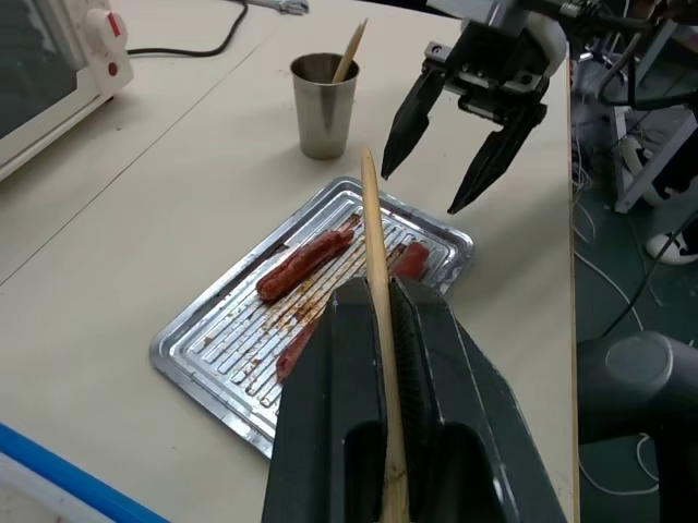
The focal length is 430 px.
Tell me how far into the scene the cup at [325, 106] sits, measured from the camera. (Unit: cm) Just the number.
39.0
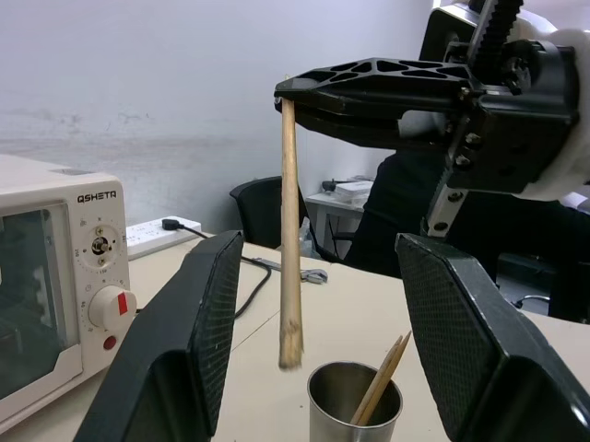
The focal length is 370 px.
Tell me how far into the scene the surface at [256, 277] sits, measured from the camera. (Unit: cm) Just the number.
61.9
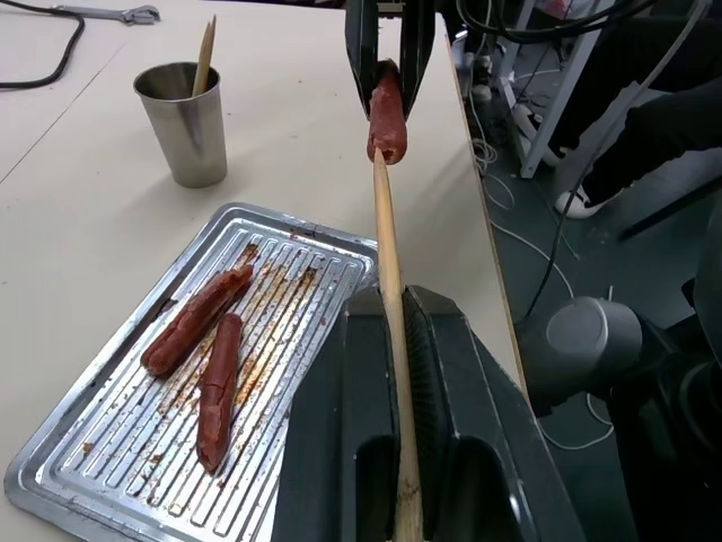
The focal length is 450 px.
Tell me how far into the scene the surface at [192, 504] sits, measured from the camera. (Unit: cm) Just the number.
21.3
